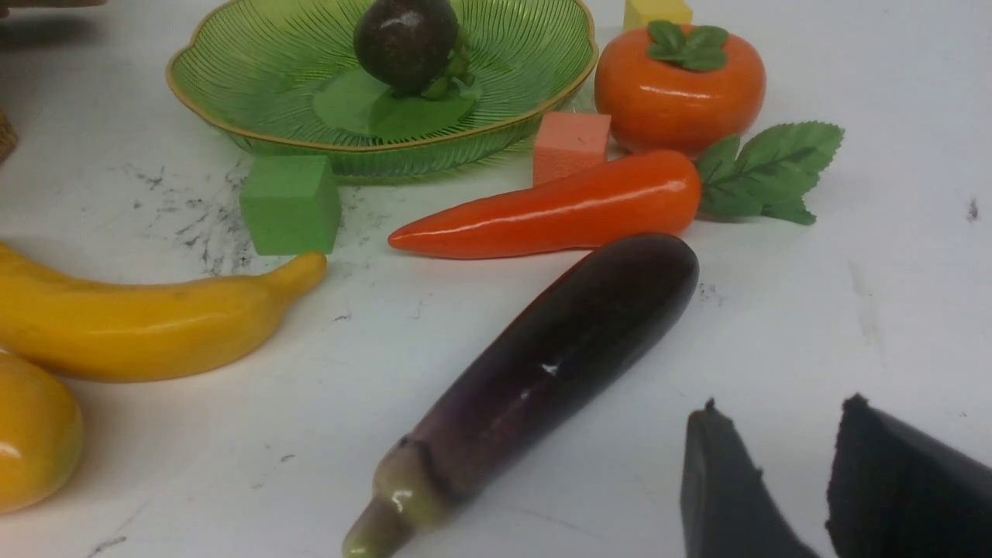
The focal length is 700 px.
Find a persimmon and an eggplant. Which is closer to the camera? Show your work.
Persimmon: at (680, 74), depth ≈ 34.6 cm
Eggplant: at (607, 311), depth ≈ 25.2 cm
Comparison: 25.2 < 34.6
Closer: eggplant
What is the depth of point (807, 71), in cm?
46.4
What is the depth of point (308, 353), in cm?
29.2
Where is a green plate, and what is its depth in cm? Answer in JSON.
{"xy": [266, 74], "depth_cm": 44.3}
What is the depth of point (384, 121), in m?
0.423
